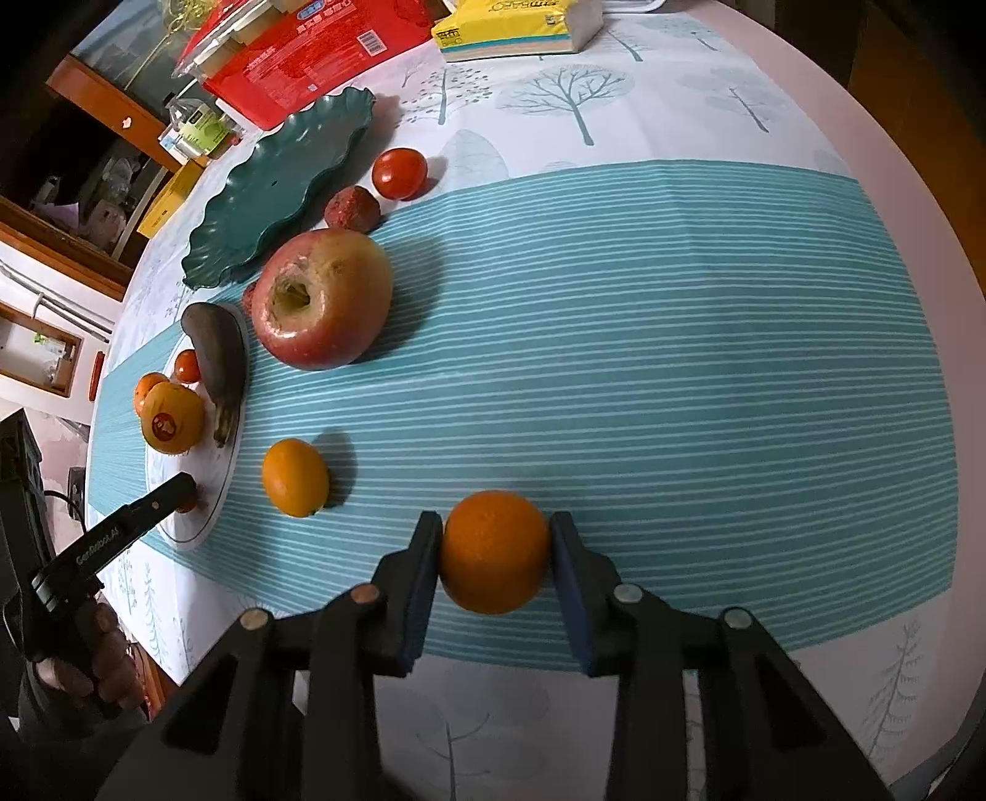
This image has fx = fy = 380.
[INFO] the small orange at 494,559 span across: 3 centimetres.
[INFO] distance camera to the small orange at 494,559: 10 centimetres.
